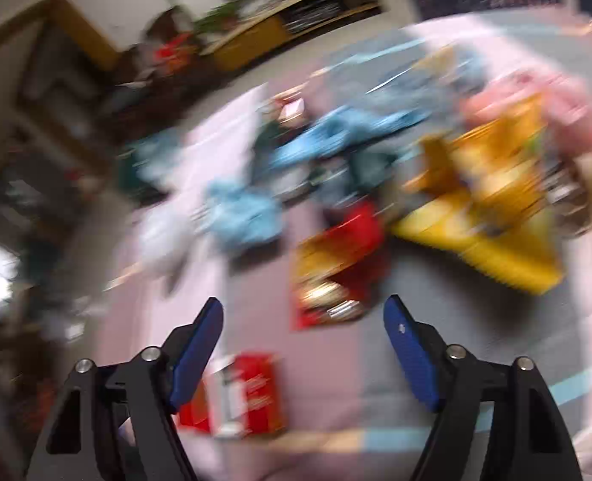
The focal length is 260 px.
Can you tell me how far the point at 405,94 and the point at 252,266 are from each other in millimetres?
208

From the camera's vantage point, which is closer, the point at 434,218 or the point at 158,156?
the point at 434,218

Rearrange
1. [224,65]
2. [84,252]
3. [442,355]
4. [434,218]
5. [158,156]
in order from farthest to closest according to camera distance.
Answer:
[84,252]
[224,65]
[158,156]
[434,218]
[442,355]

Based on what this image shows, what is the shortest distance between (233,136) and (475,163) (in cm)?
32.1

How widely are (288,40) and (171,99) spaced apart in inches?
47.35

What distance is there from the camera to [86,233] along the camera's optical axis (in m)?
2.603

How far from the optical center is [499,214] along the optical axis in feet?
0.275

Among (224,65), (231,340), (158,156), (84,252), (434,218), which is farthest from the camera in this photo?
(84,252)

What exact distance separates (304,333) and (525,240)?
14.0cm

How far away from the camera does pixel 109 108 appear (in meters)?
1.879

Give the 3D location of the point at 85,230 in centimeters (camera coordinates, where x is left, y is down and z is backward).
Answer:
(280.2, -9.7, -265.1)

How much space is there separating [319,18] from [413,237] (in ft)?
7.160

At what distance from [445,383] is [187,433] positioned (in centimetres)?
21.5

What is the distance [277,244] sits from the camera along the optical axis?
0.696 feet

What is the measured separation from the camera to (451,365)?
0.065 metres

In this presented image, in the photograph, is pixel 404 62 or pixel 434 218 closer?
pixel 434 218

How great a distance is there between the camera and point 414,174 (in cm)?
17.9

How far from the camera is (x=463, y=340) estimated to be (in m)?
0.116

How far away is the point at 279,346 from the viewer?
0.171 m

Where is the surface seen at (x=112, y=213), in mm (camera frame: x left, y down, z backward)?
(1921, -262, -2232)

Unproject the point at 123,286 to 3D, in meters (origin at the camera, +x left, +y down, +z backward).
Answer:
(0.253, 0.069, -0.321)

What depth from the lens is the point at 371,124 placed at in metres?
0.202

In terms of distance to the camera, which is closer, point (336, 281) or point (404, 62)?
point (336, 281)
